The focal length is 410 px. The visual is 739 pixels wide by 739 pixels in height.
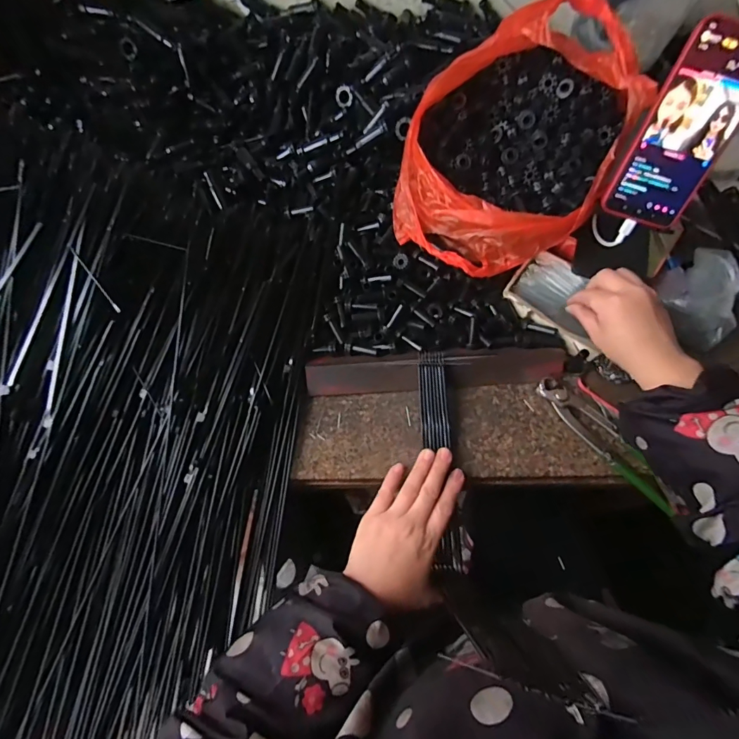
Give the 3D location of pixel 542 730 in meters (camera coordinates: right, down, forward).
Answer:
(0.090, 0.187, 0.215)

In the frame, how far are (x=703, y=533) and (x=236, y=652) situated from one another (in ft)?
1.287

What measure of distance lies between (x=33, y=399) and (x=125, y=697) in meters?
0.267

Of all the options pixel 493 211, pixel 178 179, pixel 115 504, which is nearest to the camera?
pixel 115 504

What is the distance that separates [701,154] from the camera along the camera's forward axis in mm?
394

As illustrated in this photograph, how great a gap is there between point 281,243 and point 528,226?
10.84 inches

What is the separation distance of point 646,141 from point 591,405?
27.0 centimetres

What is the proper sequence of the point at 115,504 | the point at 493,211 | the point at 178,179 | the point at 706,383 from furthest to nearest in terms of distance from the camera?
the point at 178,179 > the point at 493,211 > the point at 115,504 > the point at 706,383

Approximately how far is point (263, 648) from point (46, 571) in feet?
0.674

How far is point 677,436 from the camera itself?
0.345 m

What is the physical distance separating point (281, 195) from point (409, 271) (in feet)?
0.630

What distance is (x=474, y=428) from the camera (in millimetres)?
452

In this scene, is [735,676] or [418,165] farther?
[418,165]

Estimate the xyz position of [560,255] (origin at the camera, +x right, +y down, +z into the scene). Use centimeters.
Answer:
(23.4, -13.9, 50.7)

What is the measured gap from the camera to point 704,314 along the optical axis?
1.489 feet

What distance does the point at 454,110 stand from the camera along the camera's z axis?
1.598 ft

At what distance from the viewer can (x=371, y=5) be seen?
1.980 feet

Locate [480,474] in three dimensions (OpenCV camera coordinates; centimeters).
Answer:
(11.6, 11.0, 43.2)

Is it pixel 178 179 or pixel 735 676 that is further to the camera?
pixel 178 179

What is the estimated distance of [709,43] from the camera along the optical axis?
0.352m

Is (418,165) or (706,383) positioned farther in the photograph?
(418,165)

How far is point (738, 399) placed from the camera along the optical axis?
1.102 ft

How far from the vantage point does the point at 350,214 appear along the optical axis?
0.510 metres
